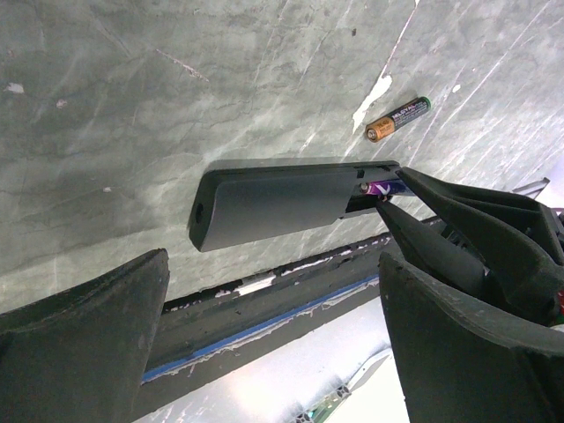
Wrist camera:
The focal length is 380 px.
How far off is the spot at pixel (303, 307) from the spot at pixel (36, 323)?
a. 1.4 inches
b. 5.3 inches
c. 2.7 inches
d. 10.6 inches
d

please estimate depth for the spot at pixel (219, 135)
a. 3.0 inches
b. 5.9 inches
b

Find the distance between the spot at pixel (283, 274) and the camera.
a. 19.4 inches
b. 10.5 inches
b

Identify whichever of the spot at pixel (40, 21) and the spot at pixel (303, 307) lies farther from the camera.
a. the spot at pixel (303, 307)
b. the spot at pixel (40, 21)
a

